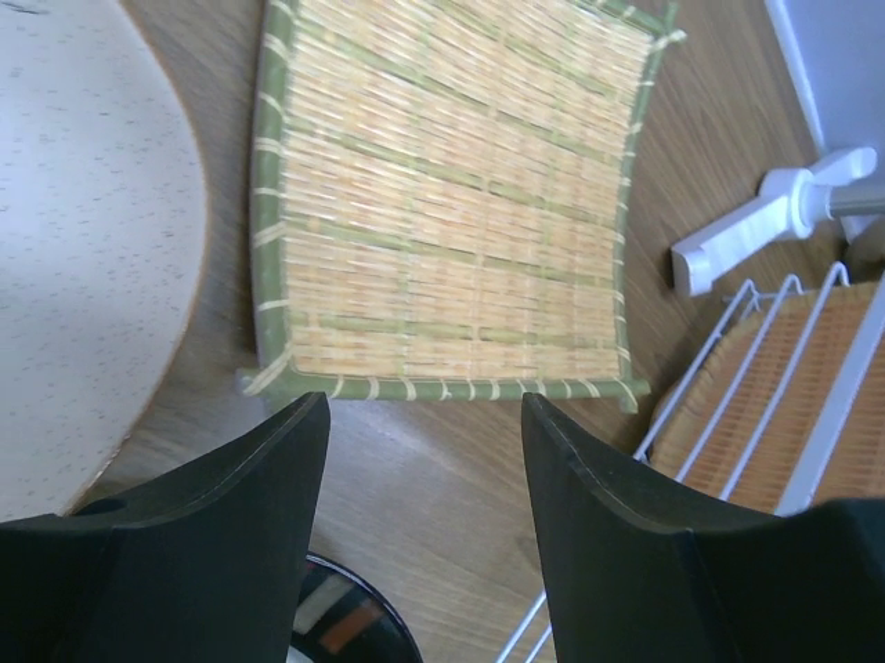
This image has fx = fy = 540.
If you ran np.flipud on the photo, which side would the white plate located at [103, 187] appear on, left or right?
left
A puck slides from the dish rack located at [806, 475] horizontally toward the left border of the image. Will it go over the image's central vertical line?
yes
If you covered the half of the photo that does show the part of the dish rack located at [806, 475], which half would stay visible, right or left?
left
